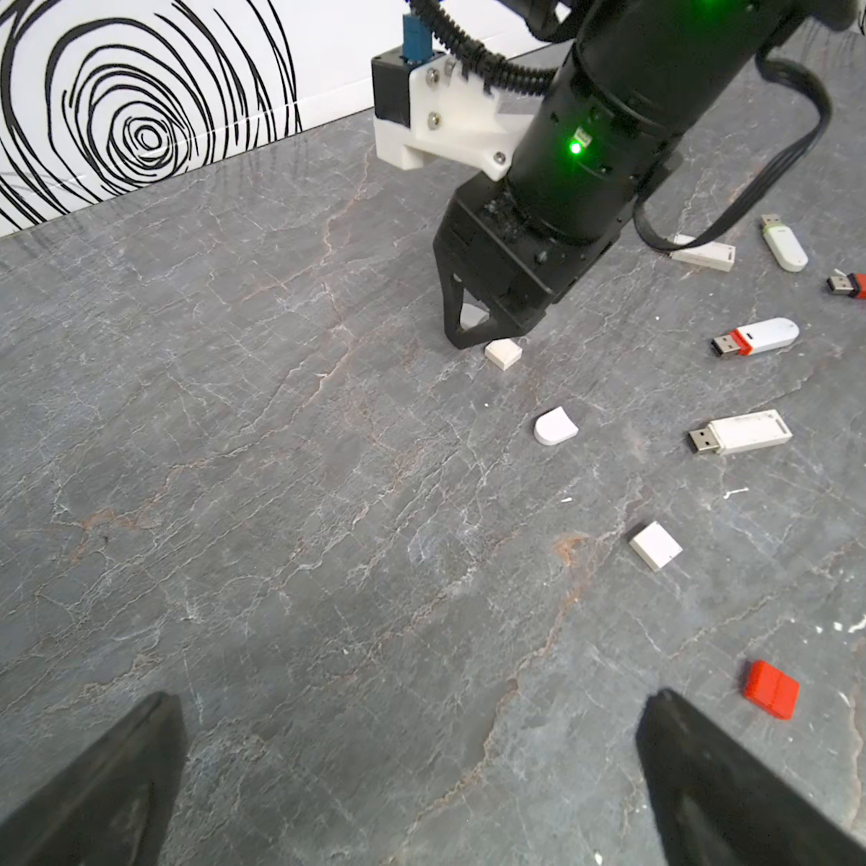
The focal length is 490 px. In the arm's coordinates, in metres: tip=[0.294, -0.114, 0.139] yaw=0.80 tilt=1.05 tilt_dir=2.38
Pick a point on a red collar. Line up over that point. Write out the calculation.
Red collar: pixel (758, 338)
Spot straight below the gripper: (417, 749)
Gap right in the picture ≈ 0.221 m
Gap up in the picture ≈ 0.208 m
Picture right, in the arm's axes = (cos(yaw), sin(yaw)) = (cos(0.80), sin(0.80)) = (0.697, 0.717)
Picture up, in the arm's axes = (-sin(yaw), cos(yaw)) = (-0.717, 0.697)
Move = gap right · picture right + gap up · picture up = 0.221 · (0.697, 0.717) + 0.208 · (-0.717, 0.697) = (0.005, 0.303) m
Goal = tip + move = (0.294, -0.114) + (0.005, 0.303) = (0.299, 0.189) m
Length of the move = √(0.005² + 0.303²) = 0.303 m
Lined up to begin with (within 0.02 m)? 0.303 ≥ 0.02, so no
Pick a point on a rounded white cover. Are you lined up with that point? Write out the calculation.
Rounded white cover: pixel (555, 425)
Spot straight below the gripper: (417, 749)
Gap right in the picture ≈ 0.083 m
Gap up in the picture ≈ 0.150 m
Picture right, in the arm's axes = (cos(yaw), sin(yaw)) = (cos(0.80), sin(0.80)) = (0.697, 0.717)
Picture up, in the arm's axes = (-sin(yaw), cos(yaw)) = (-0.717, 0.697)
Move = gap right · picture right + gap up · picture up = 0.083 · (0.697, 0.717) + 0.150 · (-0.717, 0.697) = (-0.050, 0.164) m
Goal = tip + move = (0.294, -0.114) + (-0.050, 0.164) = (0.244, 0.050) m
Length of the move = √((-0.050)² + 0.164²) = 0.171 m
Lined up (within 0.02 m)? 0.171 ≥ 0.02, so no
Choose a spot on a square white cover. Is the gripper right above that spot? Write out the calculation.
Square white cover: pixel (656, 545)
Spot straight below the gripper: (417, 749)
Gap right in the picture ≈ 0.121 m
Gap up in the picture ≈ 0.081 m
Picture right, in the arm's axes = (cos(yaw), sin(yaw)) = (cos(0.80), sin(0.80)) = (0.697, 0.717)
Picture up, in the arm's axes = (-sin(yaw), cos(yaw)) = (-0.717, 0.697)
Move = gap right · picture right + gap up · picture up = 0.121 · (0.697, 0.717) + 0.081 · (-0.717, 0.697) = (0.026, 0.143) m
Goal = tip + move = (0.294, -0.114) + (0.026, 0.143) = (0.320, 0.029) m
Length of the move = √(0.026² + 0.143²) = 0.145 m
Lined up (within 0.02 m)? 0.145 ≥ 0.02, so no
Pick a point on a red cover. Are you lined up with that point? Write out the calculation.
Red cover: pixel (772, 688)
Spot straight below the gripper: (417, 749)
Gap right in the picture ≈ 0.154 m
Gap up in the picture ≈ 0.019 m
Picture right, in the arm's axes = (cos(yaw), sin(yaw)) = (cos(0.80), sin(0.80)) = (0.697, 0.717)
Picture up, in the arm's axes = (-sin(yaw), cos(yaw)) = (-0.717, 0.697)
Move = gap right · picture right + gap up · picture up = 0.154 · (0.697, 0.717) + 0.019 · (-0.717, 0.697) = (0.094, 0.124) m
Goal = tip + move = (0.294, -0.114) + (0.094, 0.124) = (0.388, 0.010) m
Length of the move = √(0.094² + 0.124²) = 0.156 m
Lined up (within 0.02 m)? 0.156 ≥ 0.02, so no
